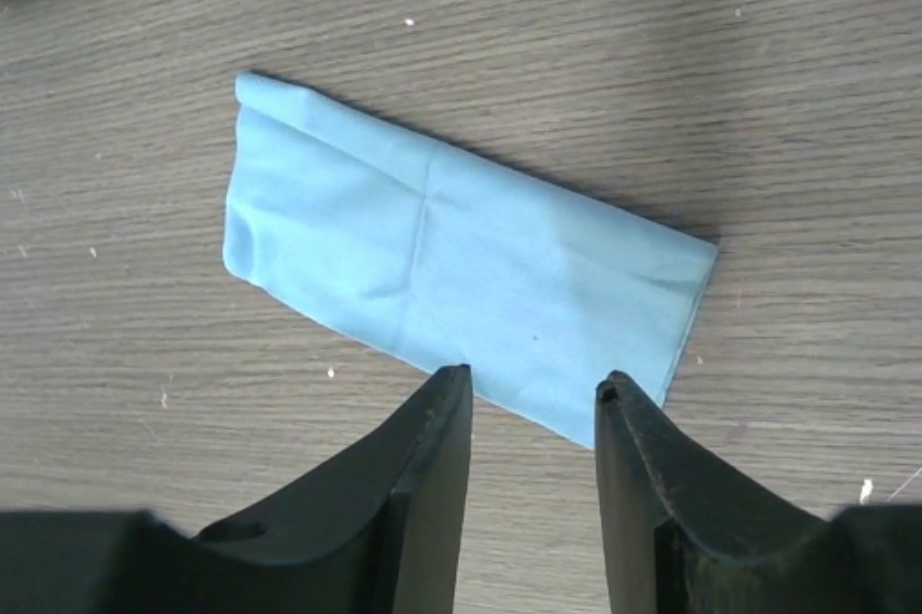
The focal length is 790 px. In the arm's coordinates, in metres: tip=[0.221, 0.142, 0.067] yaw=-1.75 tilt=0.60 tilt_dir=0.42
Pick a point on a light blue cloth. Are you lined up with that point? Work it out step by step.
Light blue cloth: at (459, 263)
Spot straight below the gripper: (610, 284)
Error right in the picture ~ -0.042 m
Error up in the picture ~ 0.001 m
Picture right, in the arm's axes = (cos(yaw), sin(yaw)) = (cos(-1.75), sin(-1.75)) = (-0.178, -0.984)
Picture up, in the arm's axes = (-sin(yaw), cos(yaw)) = (0.984, -0.178)
Move = error right * picture right + error up * picture up = -0.042 * (-0.178, -0.984) + 0.001 * (0.984, -0.178) = (0.008, 0.041) m
Target = tip + move = (0.221, 0.142) + (0.008, 0.041) = (0.229, 0.183) m
Length of the move = sqrt(0.008**2 + 0.041**2) = 0.042 m
Lined up (within 0.02 m)? 0.042 >= 0.02, so no
